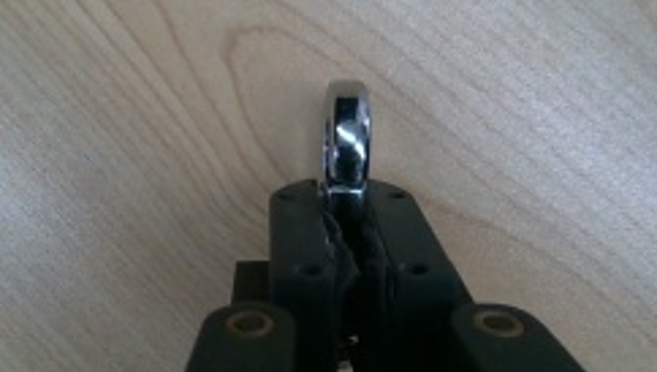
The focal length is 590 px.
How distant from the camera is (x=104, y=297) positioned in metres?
0.11

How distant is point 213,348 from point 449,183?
61 millimetres

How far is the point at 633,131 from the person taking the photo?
0.368 ft

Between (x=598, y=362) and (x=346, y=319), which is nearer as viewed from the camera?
(x=346, y=319)

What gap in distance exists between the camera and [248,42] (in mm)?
109

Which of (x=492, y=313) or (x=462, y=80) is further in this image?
(x=462, y=80)

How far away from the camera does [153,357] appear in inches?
4.45

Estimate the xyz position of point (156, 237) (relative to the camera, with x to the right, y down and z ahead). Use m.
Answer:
(-0.033, 0.010, 0.111)

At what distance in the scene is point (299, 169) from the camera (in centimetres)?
11.0

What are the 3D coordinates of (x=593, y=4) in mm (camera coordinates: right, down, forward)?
(48, -33, 110)

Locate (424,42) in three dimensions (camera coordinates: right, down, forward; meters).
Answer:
(0.017, -0.026, 0.110)

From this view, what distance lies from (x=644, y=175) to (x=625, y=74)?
0.02m

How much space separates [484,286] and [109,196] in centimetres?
7.3

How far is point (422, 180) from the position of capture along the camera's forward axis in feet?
0.37

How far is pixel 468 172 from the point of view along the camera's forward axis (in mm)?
112

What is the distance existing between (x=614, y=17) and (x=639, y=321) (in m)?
0.06

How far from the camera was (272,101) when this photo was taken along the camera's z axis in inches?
4.34

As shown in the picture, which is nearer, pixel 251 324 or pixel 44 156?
pixel 251 324

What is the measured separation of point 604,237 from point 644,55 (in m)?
0.03

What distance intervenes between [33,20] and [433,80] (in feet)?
0.25

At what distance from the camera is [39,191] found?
0.362ft
